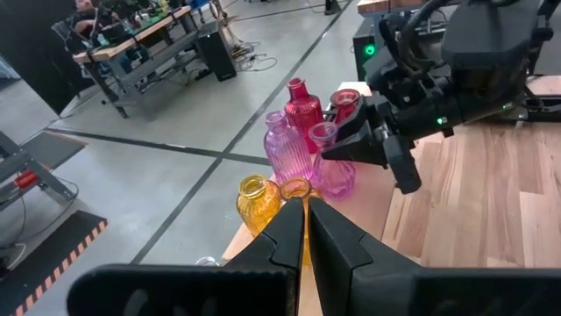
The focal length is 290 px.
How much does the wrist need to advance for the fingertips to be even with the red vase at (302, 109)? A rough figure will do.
36 cm
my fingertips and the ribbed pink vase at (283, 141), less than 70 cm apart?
Yes
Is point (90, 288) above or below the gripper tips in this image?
Below
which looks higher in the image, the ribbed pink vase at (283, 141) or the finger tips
The ribbed pink vase at (283, 141)
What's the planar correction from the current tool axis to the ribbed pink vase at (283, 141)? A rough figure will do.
Left 1 cm and down 5 cm
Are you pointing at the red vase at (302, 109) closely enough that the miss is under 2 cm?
No
